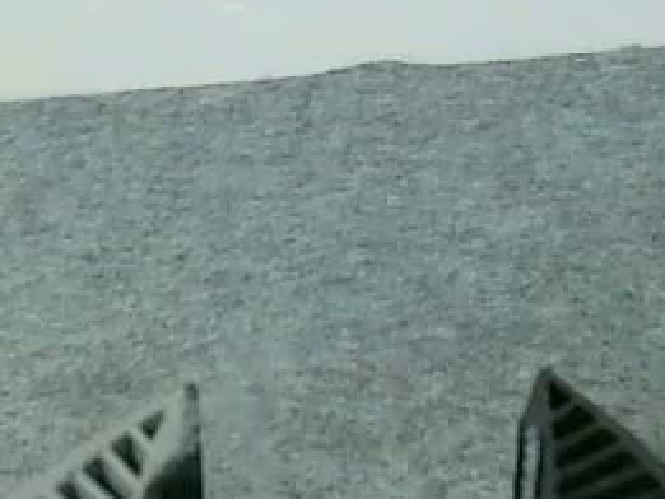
From the camera's viewpoint, is the point at (340, 324) closer in than the point at (355, 192)? Write 1 for yes and 0 for no. -> 1
Estimate the depth separation of the point at (472, 77) relative to the point at (261, 337). In cm, please. No need to be exact. -> Approximately 11 cm.
How far is the point at (355, 192) from the point at (261, 337)? In cm, please. No need to be exact. -> Approximately 8 cm.
